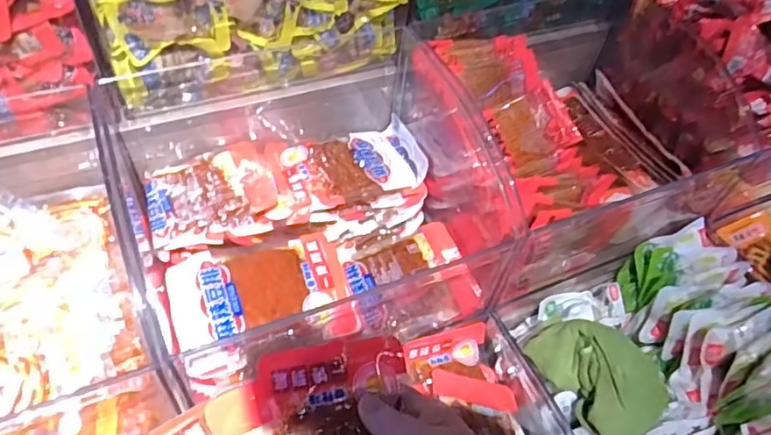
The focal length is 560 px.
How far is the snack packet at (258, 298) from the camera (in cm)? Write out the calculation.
Edges: (169, 310), (338, 254)
Actual span ≈ 15.2 cm
Apparent span = √((338 − 169)² + (310 − 254)²) = 178 px
Depth = focal length × actual span ÷ apparent span = 560 × 15.2 ÷ 178 = 47.8 cm
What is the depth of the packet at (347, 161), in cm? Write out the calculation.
Edges: (265, 214), (429, 164)
Actual span ≈ 18.6 cm
Apparent span = √((429 − 265)² + (214 − 164)²) = 171 px
Depth = focal length × actual span ÷ apparent span = 560 × 18.6 ÷ 171 = 60.9 cm
